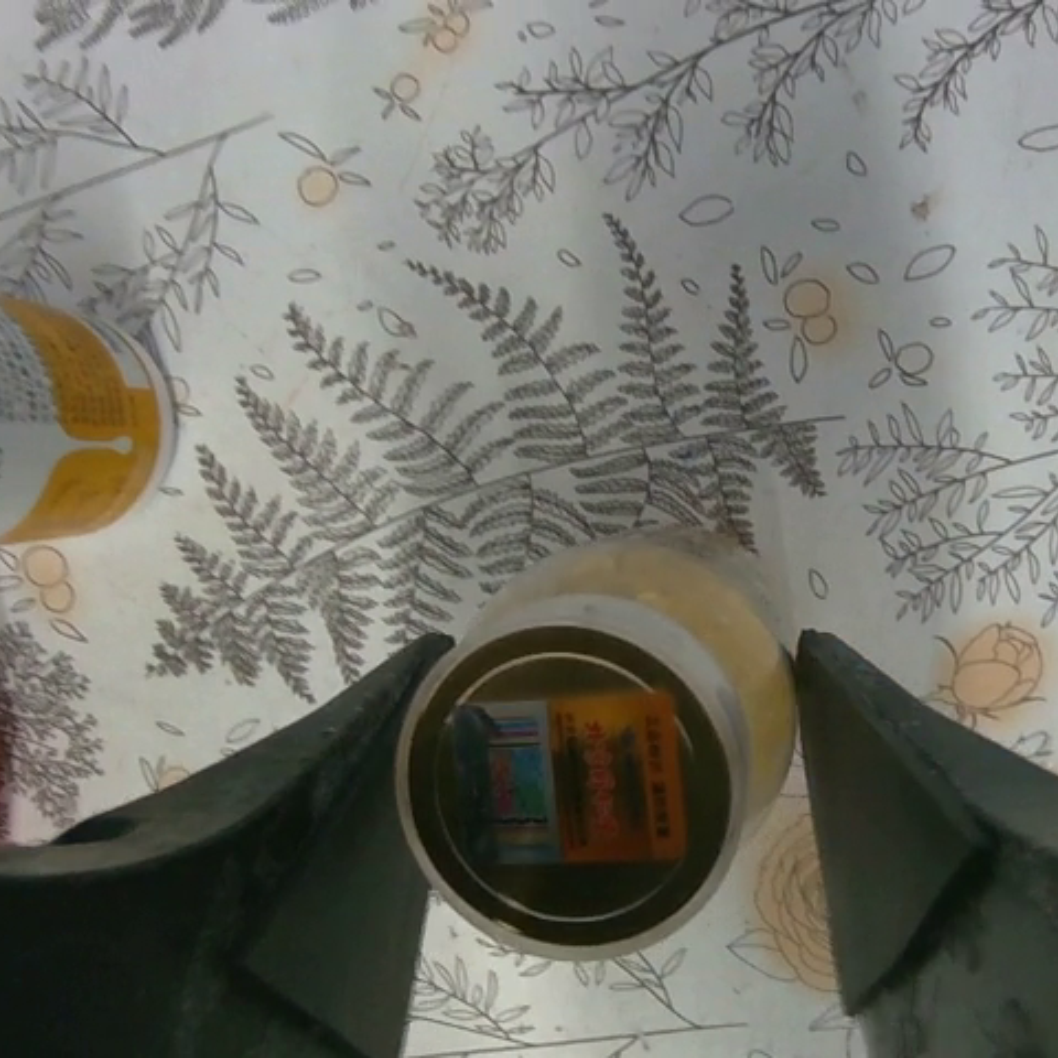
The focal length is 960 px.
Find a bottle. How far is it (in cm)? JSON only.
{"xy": [598, 728], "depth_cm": 10.7}
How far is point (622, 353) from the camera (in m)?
0.20
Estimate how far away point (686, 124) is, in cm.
19.1
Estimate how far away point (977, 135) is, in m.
0.18
